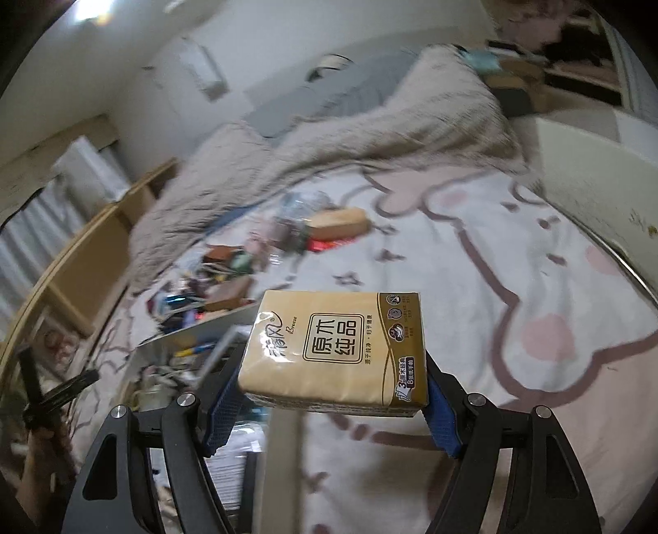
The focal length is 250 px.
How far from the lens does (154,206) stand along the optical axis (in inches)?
29.49

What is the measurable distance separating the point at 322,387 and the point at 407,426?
0.106 metres

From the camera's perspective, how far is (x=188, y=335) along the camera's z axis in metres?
0.291

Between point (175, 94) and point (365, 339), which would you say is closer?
point (365, 339)

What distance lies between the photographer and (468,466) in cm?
4.6

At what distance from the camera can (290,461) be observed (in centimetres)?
15.5

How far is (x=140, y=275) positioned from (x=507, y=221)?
857 millimetres

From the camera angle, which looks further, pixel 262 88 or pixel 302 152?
pixel 262 88

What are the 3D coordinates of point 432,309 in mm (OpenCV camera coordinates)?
(90, 23, 212)

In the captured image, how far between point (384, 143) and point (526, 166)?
0.867ft

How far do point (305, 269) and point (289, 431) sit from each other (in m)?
0.215

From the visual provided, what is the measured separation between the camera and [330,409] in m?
0.092

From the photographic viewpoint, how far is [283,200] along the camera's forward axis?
1.676 ft

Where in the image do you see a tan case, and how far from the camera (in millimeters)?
(339, 220), 342 millimeters

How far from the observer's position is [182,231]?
66.8 cm

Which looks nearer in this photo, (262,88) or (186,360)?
(186,360)

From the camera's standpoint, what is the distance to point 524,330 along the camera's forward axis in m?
0.151

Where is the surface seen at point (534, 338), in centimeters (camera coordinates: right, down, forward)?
(15.2, 4.1, 14.2)

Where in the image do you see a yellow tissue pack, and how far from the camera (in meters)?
[335, 349], 0.093 meters
